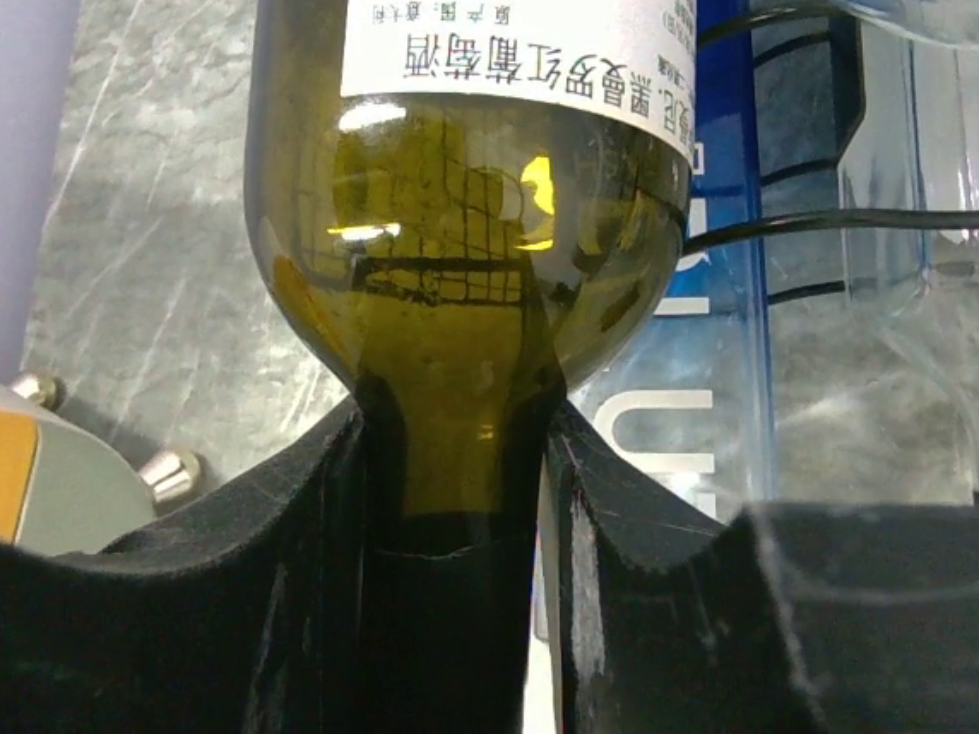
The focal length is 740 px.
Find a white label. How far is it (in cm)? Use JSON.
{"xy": [533, 5], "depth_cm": 9.5}
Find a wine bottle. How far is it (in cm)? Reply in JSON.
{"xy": [468, 170], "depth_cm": 9.6}
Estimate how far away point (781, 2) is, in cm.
20.3
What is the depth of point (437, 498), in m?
0.11
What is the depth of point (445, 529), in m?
0.11
